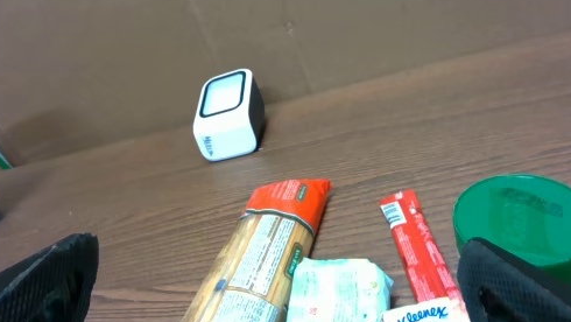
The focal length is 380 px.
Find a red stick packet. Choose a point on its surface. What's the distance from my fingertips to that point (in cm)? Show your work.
Where the fingertips would meet: at (279, 255), depth: about 9.5 cm
Red stick packet: at (429, 275), depth: about 26.6 cm
Ahead = object depth - fingertip depth = 26.6 - 9.5 = 17.1 cm
Right of the fingertips: about 10.6 cm
Down from the fingertips: about 7.8 cm
Total distance = sqrt(ahead^2 + right^2 + down^2) = sqrt(17.1^2 + 10.6^2 + 7.8^2) = 21.6 cm
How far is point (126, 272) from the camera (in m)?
0.41
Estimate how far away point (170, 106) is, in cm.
74.5
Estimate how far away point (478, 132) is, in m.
0.40
